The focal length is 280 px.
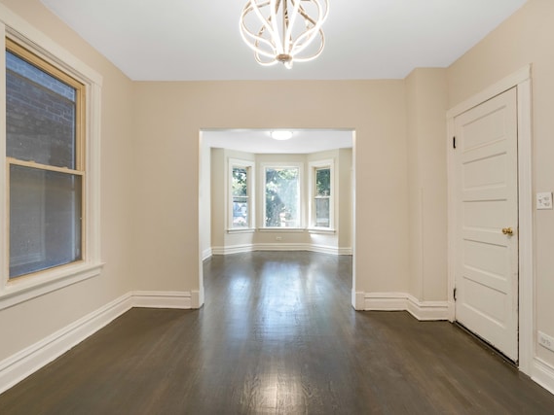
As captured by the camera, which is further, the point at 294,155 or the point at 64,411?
the point at 294,155

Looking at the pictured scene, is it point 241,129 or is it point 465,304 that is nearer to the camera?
point 465,304

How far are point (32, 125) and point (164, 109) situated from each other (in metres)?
1.37

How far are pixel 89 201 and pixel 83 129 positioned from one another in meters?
0.65

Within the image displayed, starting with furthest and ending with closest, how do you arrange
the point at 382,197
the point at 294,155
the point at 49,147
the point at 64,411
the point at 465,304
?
the point at 294,155, the point at 382,197, the point at 465,304, the point at 49,147, the point at 64,411

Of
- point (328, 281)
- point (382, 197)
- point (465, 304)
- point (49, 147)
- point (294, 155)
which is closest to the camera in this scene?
point (49, 147)

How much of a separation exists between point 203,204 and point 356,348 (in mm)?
4609

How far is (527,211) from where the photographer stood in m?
1.99

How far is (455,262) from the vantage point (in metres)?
2.83

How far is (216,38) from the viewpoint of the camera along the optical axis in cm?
244

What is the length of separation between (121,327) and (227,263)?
9.87 feet

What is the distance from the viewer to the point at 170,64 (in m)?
2.86

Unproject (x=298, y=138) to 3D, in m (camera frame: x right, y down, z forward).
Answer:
(0.43, -1.40, 5.74)

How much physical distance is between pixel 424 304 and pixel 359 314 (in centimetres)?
65

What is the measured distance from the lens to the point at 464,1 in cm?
201

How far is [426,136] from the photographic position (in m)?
2.92

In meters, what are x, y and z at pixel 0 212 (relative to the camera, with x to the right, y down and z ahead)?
(-1.72, 0.03, 1.76)

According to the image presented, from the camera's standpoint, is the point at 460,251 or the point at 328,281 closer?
the point at 460,251

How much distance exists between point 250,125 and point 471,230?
8.02 feet

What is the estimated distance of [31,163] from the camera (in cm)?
202

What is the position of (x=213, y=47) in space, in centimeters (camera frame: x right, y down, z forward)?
(-58, -146, 257)

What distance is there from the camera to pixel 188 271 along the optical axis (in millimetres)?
3220

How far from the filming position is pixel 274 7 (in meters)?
1.42
